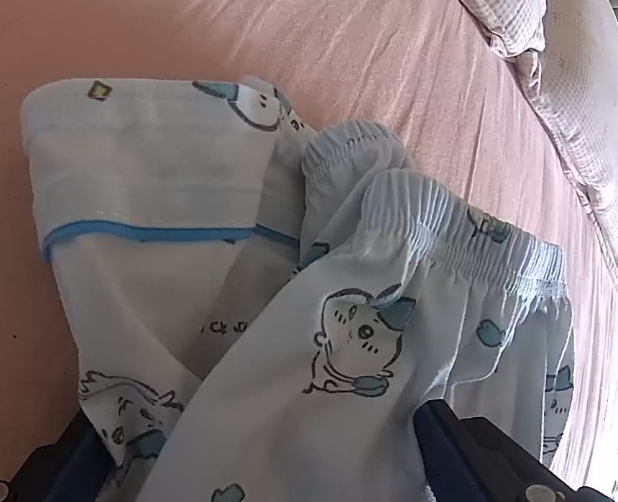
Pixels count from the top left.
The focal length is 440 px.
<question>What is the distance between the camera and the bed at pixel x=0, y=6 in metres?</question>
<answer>0.088 m</answer>
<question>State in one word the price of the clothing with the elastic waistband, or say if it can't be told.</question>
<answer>Unknown</answer>
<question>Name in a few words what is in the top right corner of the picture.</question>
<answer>Pale, textured bedding</answer>
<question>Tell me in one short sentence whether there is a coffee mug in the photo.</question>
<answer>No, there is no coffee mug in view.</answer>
